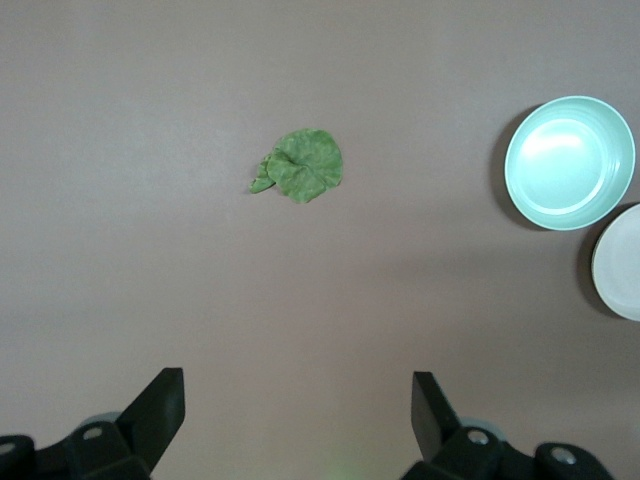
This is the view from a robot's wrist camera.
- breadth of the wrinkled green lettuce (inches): 4.6
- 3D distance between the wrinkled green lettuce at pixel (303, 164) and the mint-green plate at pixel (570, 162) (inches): 16.4
